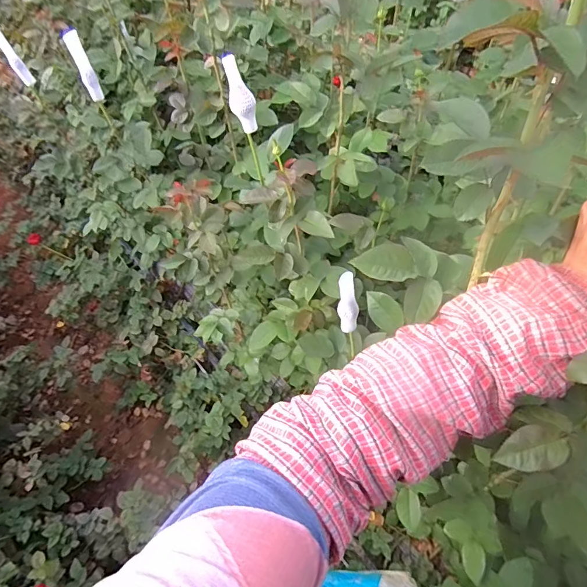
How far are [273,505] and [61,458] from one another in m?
1.31

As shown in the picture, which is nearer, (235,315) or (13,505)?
(235,315)

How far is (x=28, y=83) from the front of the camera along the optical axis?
67.4 cm

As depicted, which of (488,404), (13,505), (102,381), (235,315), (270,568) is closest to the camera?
(270,568)

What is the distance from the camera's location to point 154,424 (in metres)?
1.49

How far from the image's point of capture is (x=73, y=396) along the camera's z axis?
1.61m

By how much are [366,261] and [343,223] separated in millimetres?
280

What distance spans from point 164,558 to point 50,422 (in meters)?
1.21

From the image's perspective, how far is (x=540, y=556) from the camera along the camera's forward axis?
0.55m

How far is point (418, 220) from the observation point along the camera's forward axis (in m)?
0.73

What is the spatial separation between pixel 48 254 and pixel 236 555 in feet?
5.86

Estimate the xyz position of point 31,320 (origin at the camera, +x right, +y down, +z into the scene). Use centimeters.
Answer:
(-114.4, 11.6, 177.9)

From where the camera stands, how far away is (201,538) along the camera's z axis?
0.22 m

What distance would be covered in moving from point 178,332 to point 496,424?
1140 millimetres

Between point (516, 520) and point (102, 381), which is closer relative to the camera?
point (516, 520)

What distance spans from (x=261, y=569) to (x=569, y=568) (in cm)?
55.1

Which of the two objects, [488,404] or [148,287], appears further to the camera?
[148,287]

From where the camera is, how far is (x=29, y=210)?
1918mm

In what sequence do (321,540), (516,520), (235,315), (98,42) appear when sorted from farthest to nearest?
(98,42)
(235,315)
(516,520)
(321,540)

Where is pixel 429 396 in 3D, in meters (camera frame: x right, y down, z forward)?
(0.094, 0.071, 0.285)

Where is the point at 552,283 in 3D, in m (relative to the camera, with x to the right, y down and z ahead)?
(0.182, -0.007, 0.289)

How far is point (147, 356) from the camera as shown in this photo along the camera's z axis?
4.383 feet

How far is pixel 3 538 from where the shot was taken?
1055 millimetres
